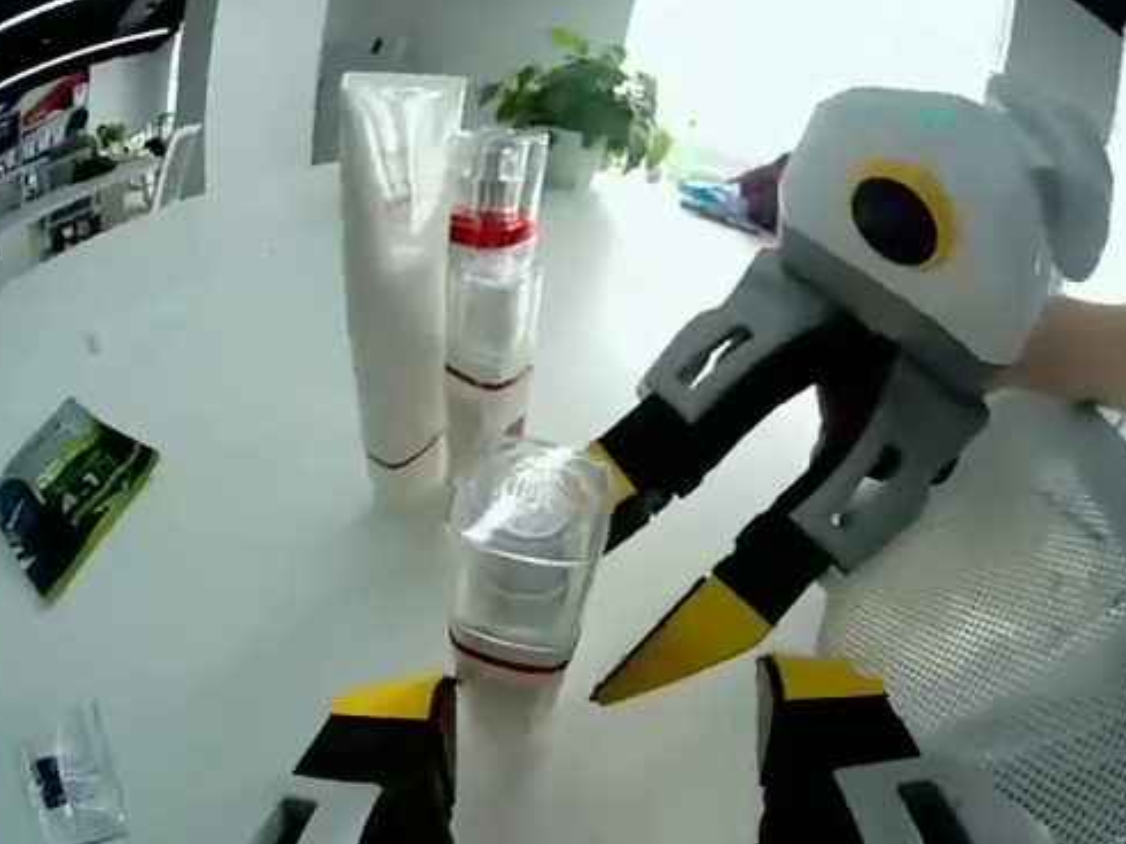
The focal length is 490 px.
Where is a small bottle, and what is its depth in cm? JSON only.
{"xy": [494, 274], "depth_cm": 15.8}
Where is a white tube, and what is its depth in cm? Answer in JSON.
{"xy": [397, 118], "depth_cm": 12.0}
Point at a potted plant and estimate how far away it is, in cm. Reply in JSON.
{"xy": [592, 106], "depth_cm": 76.7}
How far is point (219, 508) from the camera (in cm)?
19.0
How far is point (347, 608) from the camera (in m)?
0.175
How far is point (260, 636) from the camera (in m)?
0.152
